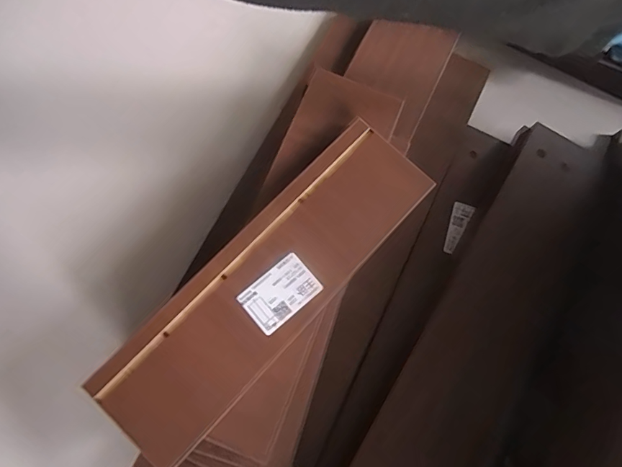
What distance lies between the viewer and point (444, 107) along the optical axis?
0.50 meters

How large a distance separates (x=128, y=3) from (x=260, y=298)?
0.35 meters

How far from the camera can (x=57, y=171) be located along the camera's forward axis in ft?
1.50

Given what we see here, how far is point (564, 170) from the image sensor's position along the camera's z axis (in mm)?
452

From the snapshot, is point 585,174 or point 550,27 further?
point 585,174

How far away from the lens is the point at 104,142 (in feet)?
1.52

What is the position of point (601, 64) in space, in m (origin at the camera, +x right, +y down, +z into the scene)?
(0.353, -0.205, 0.529)

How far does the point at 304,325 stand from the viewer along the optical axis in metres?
0.34

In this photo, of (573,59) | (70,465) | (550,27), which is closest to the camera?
(550,27)

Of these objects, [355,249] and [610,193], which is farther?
[610,193]

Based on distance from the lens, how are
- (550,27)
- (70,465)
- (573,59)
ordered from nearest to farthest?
(550,27) < (70,465) < (573,59)

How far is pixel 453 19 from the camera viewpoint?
288 millimetres

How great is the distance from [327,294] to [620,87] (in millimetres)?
475

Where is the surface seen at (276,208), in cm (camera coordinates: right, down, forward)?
(-3.0, -2.1, 36.6)

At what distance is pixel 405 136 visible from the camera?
0.46 meters

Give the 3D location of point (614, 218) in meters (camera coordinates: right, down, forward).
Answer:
(0.296, -0.014, 0.421)

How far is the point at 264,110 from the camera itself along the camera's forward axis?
488 millimetres

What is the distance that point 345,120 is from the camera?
1.318ft

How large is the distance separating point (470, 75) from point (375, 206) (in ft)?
0.85

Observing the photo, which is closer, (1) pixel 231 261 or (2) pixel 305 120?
(1) pixel 231 261

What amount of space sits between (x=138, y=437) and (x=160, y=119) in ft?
1.08

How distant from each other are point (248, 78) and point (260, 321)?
28.8 cm

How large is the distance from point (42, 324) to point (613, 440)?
1.783 feet
